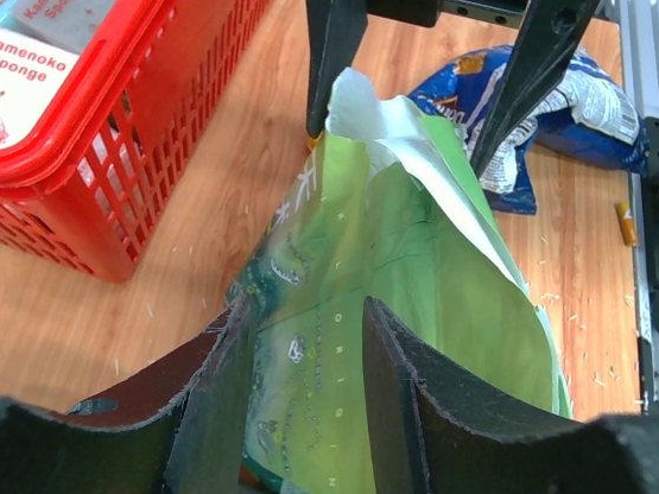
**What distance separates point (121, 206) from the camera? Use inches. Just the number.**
12.6

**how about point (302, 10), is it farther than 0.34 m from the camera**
yes

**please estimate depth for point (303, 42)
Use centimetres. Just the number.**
54.8

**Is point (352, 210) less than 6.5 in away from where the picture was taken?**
no

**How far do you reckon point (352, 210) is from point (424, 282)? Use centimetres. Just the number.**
6.6

